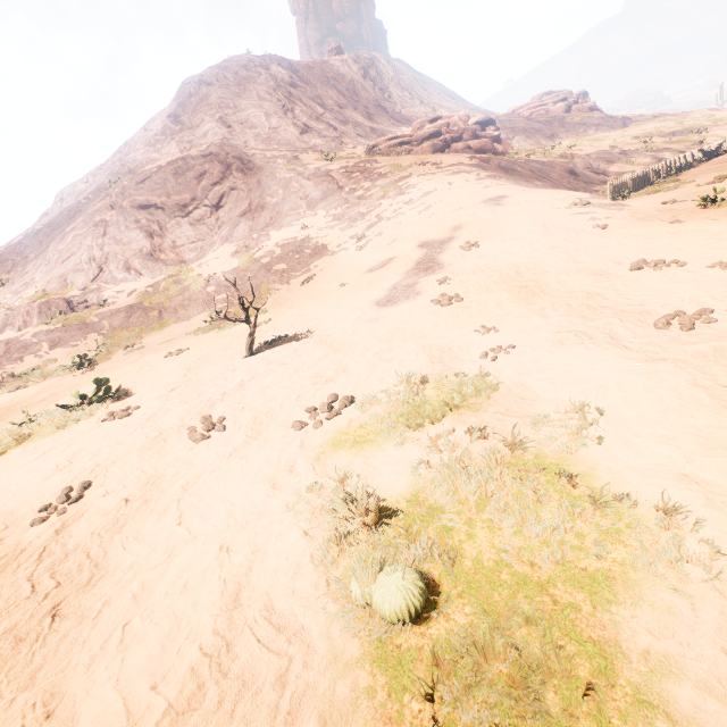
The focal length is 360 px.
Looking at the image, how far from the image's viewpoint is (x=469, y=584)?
2221 mm

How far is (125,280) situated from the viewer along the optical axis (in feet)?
72.4

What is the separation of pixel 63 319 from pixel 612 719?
78.6 feet

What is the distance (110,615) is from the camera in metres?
2.74

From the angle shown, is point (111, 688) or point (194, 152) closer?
point (111, 688)

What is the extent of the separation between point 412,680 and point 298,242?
1876 centimetres

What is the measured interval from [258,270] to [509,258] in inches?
477

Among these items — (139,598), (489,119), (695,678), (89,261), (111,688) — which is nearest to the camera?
(695,678)

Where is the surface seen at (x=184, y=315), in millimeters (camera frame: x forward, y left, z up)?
(17250, 8490, 2291)

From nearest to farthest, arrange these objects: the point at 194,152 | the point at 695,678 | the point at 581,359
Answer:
the point at 695,678 → the point at 581,359 → the point at 194,152

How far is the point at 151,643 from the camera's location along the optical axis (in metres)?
2.44

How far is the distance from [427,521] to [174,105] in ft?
157

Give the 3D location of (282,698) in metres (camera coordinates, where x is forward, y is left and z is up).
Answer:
(1.94, 0.43, -1.78)

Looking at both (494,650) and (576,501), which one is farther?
(576,501)

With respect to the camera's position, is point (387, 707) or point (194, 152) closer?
point (387, 707)

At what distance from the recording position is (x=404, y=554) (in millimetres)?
2521

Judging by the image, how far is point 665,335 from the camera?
4.46 metres

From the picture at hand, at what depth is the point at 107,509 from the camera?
413 cm

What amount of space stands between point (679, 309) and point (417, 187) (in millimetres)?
15786

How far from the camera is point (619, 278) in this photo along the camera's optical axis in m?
6.77

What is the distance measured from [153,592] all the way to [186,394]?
5075 mm

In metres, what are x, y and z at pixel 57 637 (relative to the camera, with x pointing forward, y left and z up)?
(2.69, 2.26, -2.03)

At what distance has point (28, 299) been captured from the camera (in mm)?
21203
